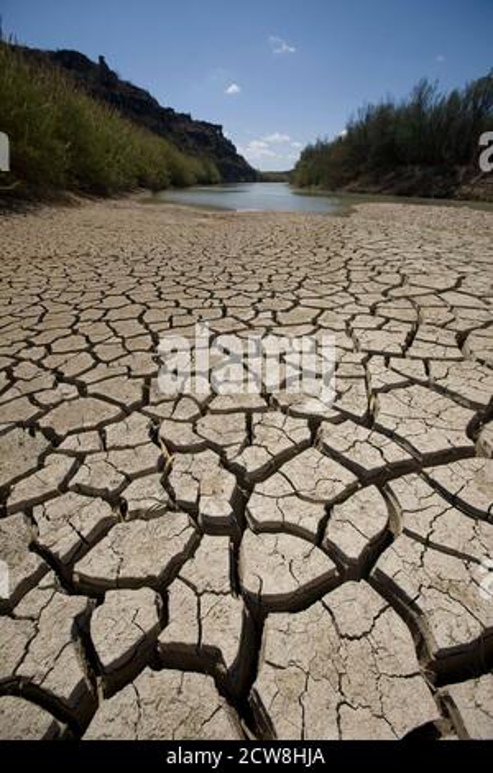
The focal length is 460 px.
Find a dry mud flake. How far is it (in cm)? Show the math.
Location: (340, 671)
Endpoints: (258, 671), (419, 673)
Size in the image = √((419 - 258)² + (673 - 671)²) = 161 px
True size ≈ 27.0 cm
Distance = focal length · true size / size in the image = 460 · 27.0 / 161 = 77.1 cm
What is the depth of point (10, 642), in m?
0.787
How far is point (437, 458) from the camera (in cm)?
85.5
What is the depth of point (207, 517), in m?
0.829
